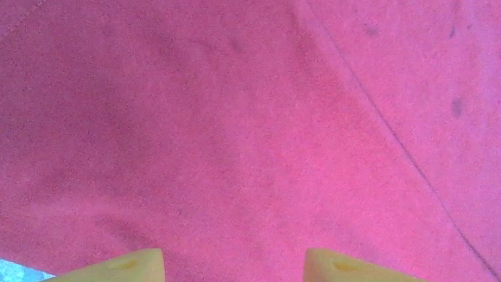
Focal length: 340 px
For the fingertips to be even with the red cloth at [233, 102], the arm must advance 6.1 cm.
